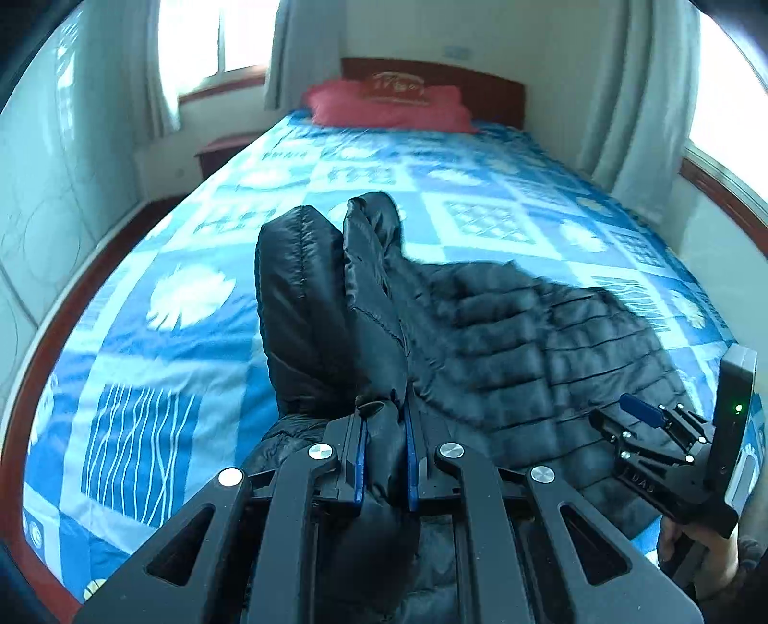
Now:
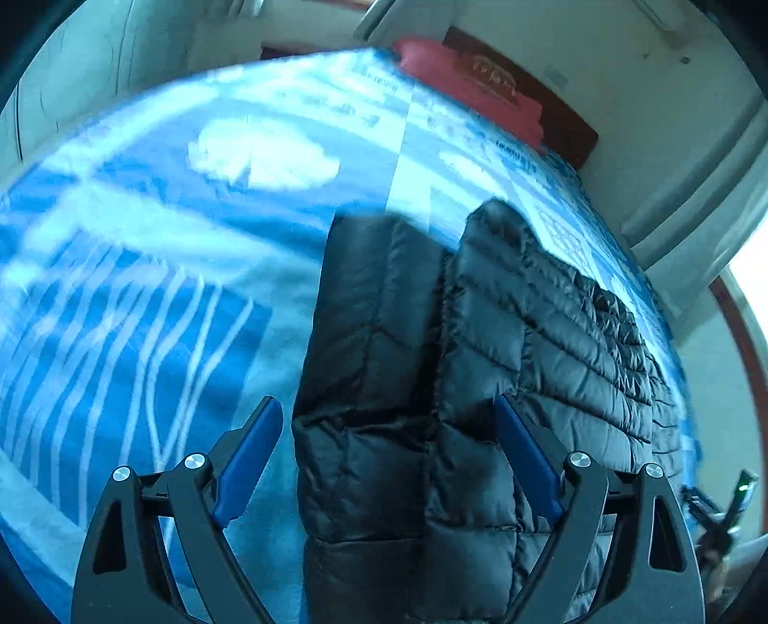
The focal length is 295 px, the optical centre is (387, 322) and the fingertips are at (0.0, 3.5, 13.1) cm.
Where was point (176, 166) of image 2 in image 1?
[142, 329]
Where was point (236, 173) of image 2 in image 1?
[173, 322]
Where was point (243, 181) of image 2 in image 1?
[178, 326]
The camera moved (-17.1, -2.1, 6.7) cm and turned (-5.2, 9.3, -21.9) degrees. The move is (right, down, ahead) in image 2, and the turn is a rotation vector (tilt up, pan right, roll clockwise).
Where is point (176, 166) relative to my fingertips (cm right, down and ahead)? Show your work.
In image 1: (142, 329)
Lens distortion: too large to triangulate
Depth by eye: about 15.6 cm
Right of the camera: about -15.9 cm
Down from the camera: about -11.7 cm
Offset = (right, down, depth) - fingertips = (-15.9, -11.7, 15.6) - (0.0, 3.5, 13.1) = (-15.9, -15.2, 2.5) cm
Would closing now pinch that exact spot? no
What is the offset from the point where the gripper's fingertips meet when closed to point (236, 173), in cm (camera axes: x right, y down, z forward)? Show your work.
In image 1: (173, 322)
Lens distortion: too large to triangulate
Depth by eye: about 17.9 cm
Right of the camera: about -11.3 cm
Down from the camera: about -11.2 cm
Offset = (right, down, depth) - fingertips = (-11.3, -11.2, 17.9) - (0.0, 3.5, 13.1) = (-11.3, -14.7, 4.8) cm
Would closing now pinch that exact spot? no
